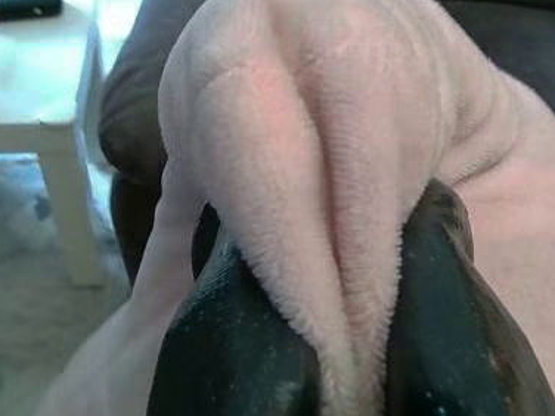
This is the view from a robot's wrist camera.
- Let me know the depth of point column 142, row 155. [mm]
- Roughly 419 mm.
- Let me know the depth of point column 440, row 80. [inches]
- Roughly 3.2 in.
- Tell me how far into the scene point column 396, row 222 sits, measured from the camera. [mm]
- Roughly 65 mm.
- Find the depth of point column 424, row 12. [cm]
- Roughly 8.9 cm.
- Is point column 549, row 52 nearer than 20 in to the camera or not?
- No.
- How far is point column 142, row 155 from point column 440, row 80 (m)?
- Roughly 0.359 m.
